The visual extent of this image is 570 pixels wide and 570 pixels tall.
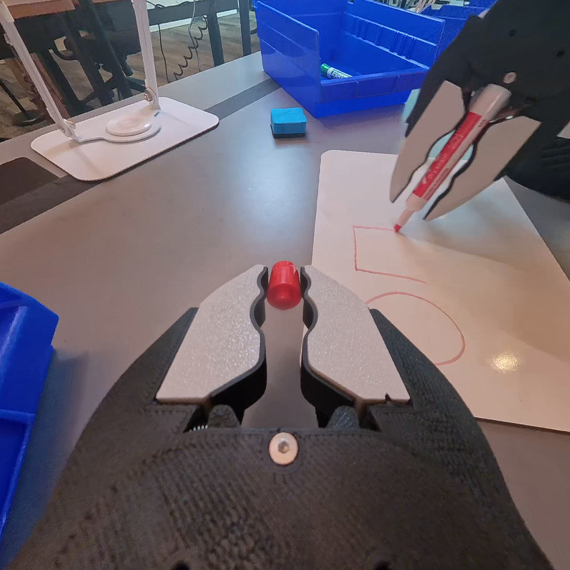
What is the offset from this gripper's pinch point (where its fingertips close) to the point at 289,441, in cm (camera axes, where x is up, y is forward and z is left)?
(-4.3, -9.3, -0.1)

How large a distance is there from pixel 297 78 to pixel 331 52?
25.2cm

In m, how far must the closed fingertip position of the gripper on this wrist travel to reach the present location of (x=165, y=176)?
0.249

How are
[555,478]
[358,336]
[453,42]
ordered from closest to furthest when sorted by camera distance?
[358,336]
[555,478]
[453,42]

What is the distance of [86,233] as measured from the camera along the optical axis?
0.241 metres

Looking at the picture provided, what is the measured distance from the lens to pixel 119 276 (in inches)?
8.35

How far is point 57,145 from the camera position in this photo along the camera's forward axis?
0.329 m

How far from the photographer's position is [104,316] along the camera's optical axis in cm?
19.0

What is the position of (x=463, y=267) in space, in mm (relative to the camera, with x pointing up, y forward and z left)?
(16, 221, -166)

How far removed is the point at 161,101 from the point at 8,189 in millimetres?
275

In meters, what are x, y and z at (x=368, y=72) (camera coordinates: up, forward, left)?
(0.439, 0.494, -0.173)

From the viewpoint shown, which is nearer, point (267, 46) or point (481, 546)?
point (481, 546)

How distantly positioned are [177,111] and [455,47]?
0.395 meters

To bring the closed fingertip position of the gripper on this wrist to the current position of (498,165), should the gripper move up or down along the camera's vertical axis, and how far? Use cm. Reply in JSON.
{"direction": "up", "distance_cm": 8.4}

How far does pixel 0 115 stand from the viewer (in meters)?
1.987

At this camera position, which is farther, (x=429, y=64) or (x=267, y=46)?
(x=267, y=46)

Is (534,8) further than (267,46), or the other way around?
(267,46)

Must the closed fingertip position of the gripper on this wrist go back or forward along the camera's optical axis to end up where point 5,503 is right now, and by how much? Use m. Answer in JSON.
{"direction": "back", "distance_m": 0.034}

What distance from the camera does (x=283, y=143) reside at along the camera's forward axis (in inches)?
13.73

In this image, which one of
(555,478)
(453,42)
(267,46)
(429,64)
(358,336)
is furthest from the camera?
(267,46)

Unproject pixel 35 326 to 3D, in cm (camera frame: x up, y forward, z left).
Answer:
(-2.5, 14.2, 14.9)

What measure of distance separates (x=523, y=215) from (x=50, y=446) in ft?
1.494

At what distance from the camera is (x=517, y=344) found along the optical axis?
0.593ft

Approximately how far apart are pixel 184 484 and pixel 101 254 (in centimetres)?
24.7

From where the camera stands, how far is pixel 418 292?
0.206 metres

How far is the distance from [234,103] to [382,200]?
13.40 inches

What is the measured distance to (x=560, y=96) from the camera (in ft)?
0.510
